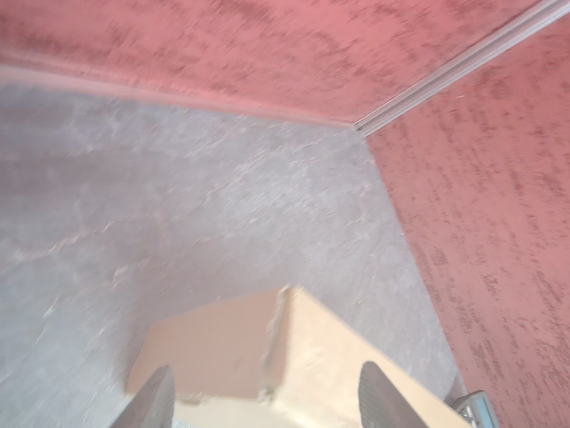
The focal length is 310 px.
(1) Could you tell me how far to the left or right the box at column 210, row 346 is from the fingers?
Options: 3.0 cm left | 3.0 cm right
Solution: 3.0 cm left
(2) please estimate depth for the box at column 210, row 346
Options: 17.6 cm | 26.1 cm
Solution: 17.6 cm
